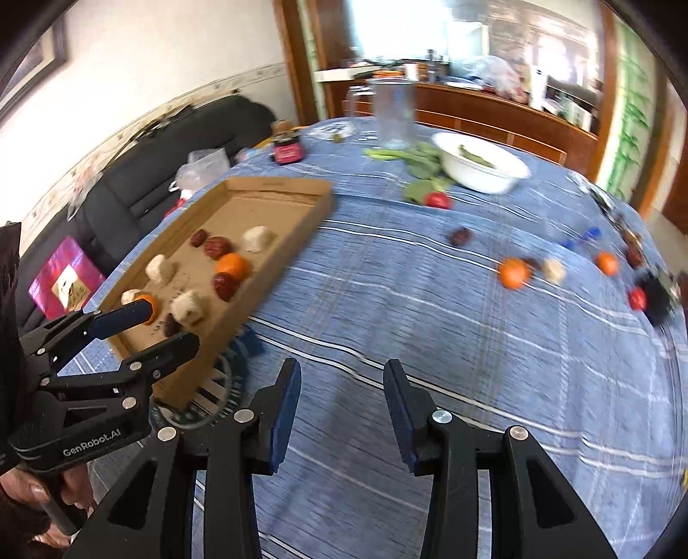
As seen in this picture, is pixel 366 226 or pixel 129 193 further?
pixel 129 193

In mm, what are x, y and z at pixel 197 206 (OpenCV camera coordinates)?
(-220, -138, 347)

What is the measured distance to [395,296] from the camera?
0.236m

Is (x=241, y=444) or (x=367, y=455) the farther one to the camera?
(x=367, y=455)

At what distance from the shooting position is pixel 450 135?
0.346 metres

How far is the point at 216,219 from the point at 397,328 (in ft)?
1.026

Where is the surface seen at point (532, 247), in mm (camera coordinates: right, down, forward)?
(227, -58, 247)

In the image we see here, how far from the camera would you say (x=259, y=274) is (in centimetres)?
22.9

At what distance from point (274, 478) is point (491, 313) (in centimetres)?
22.3

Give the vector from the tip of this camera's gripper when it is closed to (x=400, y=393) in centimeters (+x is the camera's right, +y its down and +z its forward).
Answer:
(2.1, -0.1, -3.8)

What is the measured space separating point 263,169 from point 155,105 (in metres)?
1.110

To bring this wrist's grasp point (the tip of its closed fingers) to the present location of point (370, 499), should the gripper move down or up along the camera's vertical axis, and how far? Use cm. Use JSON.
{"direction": "down", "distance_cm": 9.7}

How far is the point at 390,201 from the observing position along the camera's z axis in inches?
11.99

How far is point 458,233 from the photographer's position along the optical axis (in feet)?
0.851

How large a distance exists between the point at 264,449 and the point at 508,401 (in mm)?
183

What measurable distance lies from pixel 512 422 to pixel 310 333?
0.595 feet

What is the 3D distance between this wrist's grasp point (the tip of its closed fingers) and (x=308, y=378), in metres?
0.078

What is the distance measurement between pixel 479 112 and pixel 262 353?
3.131 ft

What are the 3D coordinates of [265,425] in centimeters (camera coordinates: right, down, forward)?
(-2.4, 4.1, 7.4)

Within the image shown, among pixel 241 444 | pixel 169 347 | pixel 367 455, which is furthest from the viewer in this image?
pixel 367 455

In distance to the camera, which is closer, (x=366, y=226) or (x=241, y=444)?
(x=241, y=444)

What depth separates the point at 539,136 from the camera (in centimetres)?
55.3

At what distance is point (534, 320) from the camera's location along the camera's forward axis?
0.649 ft

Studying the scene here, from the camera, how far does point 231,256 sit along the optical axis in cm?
25.6

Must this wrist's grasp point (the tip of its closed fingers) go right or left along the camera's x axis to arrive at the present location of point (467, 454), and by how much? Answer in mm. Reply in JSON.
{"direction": "right", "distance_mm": 34}

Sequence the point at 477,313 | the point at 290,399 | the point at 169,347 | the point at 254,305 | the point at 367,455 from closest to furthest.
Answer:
the point at 290,399 < the point at 169,347 < the point at 367,455 < the point at 477,313 < the point at 254,305

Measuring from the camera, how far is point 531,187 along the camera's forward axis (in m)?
0.329
